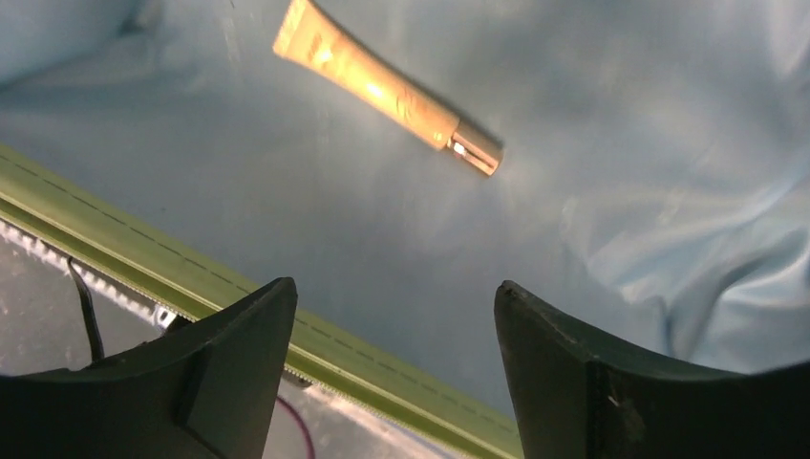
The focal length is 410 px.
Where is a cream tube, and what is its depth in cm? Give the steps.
Position in the image: (313, 43)
Opposite edges: (284, 22), (500, 151)
Size in pixels = √((500 − 284)² + (151 − 22)²) = 252 px
Real size ≈ 12.3 cm
Depth = focal length × real size ÷ size in pixels = 410 × 12.3 ÷ 252 = 20.0 cm
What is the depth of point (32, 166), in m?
0.152
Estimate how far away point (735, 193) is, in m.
0.183
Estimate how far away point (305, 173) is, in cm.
21.8
